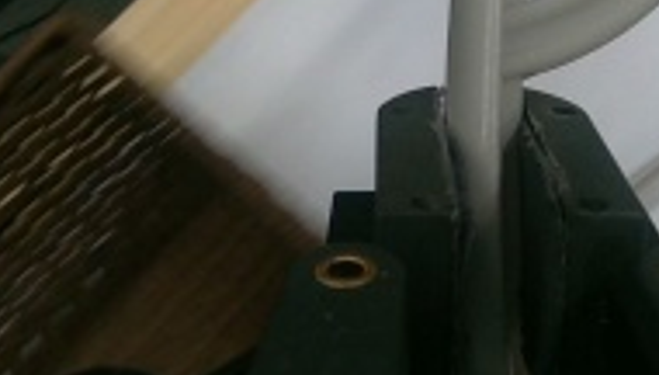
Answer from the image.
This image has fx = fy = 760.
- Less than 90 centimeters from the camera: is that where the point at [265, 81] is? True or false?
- true
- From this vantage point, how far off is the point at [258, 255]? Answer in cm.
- roughly 38 centimeters
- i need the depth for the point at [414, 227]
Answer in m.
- roughly 0.08 meters
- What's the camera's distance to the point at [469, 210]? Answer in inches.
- roughly 4 inches
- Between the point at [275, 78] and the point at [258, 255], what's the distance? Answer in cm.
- roughly 10 centimeters
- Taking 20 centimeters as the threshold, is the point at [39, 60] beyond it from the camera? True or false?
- true
